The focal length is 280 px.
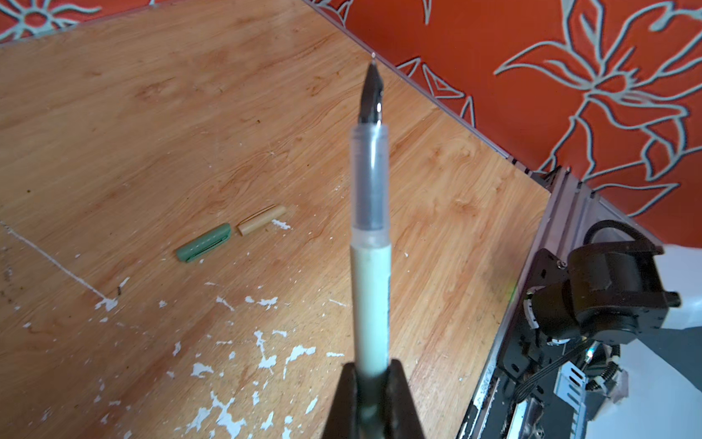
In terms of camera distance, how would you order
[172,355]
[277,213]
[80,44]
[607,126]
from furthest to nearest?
[607,126], [80,44], [277,213], [172,355]

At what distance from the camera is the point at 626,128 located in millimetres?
444

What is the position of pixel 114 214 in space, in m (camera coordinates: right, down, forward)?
(-0.257, -0.005, 0.319)

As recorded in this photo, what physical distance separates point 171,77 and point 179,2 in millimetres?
186

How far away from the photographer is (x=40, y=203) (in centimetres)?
30.9

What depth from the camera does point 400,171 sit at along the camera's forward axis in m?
0.44

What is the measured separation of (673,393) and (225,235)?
0.62 metres

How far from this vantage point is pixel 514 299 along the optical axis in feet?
1.25

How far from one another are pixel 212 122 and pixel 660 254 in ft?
1.79

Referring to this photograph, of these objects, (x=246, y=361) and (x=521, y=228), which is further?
(x=521, y=228)

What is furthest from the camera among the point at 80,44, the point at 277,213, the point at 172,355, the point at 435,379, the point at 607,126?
the point at 607,126

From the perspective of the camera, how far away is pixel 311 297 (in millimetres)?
323

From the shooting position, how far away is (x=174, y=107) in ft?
1.32

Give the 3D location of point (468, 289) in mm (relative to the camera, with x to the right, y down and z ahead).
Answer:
(159, 88, 370)

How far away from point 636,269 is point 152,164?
0.55 metres

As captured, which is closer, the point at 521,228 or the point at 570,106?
the point at 521,228

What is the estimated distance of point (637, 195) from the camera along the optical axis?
486 mm

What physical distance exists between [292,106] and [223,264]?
0.848ft

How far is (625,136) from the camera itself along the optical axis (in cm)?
45.1

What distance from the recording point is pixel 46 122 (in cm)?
35.1

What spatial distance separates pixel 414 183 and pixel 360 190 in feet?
1.23

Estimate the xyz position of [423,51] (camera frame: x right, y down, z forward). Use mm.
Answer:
(157, -335, 587)
